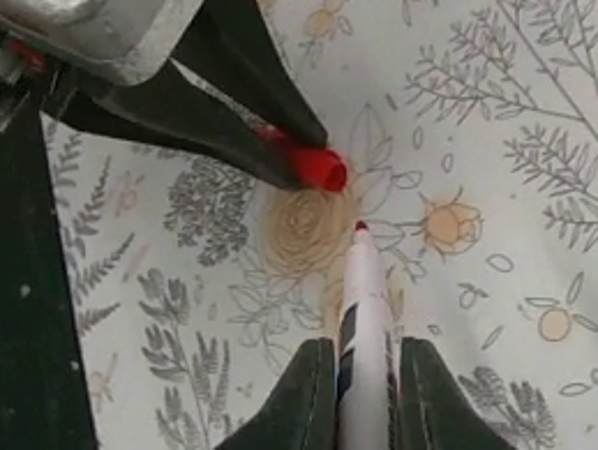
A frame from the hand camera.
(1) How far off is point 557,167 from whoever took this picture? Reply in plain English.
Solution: Point 557,167 is at a depth of 25.6 centimeters.
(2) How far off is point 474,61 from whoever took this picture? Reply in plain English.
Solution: Point 474,61 is at a depth of 28.7 centimeters.
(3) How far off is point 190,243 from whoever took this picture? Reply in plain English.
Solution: Point 190,243 is at a depth of 33.5 centimeters.
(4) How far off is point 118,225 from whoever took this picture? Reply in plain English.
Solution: Point 118,225 is at a depth of 36.3 centimeters.
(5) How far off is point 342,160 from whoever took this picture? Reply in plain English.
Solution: Point 342,160 is at a depth of 30.6 centimeters.
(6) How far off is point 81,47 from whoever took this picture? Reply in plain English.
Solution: Point 81,47 is at a depth of 15.3 centimeters.
